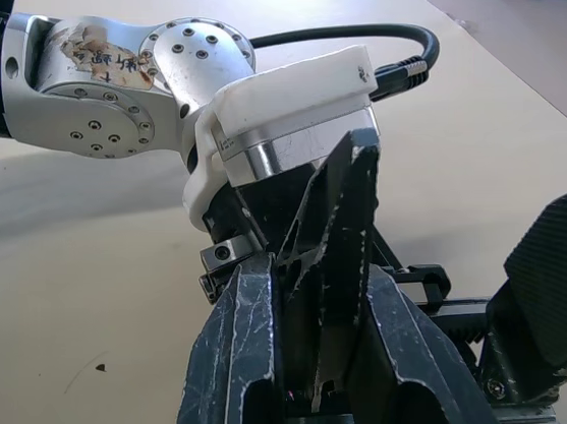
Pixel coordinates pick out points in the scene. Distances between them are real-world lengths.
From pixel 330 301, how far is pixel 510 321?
6.3 cm

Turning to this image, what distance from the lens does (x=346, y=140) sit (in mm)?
65

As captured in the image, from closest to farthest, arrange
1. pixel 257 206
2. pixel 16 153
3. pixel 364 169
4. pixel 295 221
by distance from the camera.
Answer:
pixel 364 169, pixel 295 221, pixel 257 206, pixel 16 153

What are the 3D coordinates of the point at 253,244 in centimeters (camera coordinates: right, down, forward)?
(-1.1, 1.2, 14.4)

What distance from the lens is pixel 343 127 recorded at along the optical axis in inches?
4.53

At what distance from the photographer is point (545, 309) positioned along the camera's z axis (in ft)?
0.285

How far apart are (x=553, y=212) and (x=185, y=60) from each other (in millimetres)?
144

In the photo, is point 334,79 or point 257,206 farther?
point 257,206

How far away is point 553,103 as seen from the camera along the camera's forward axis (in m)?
0.273

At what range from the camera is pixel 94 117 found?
0.174m

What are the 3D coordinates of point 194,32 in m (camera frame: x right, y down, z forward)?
(-0.039, -0.078, 0.173)

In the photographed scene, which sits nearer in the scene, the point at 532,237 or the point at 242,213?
the point at 532,237

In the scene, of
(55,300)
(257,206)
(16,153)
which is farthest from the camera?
(16,153)

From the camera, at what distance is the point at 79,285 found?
7.51 inches

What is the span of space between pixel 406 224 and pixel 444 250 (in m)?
0.023

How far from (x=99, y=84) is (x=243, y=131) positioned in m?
0.096

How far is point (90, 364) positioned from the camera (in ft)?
0.545

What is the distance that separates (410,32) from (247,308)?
153 mm

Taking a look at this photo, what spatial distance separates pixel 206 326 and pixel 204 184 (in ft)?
0.308

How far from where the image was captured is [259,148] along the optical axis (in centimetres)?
10.7

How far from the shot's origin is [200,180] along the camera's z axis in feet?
0.515

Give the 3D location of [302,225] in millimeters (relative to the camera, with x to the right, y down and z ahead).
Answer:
(4, 3, 82)

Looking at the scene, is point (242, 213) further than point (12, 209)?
No
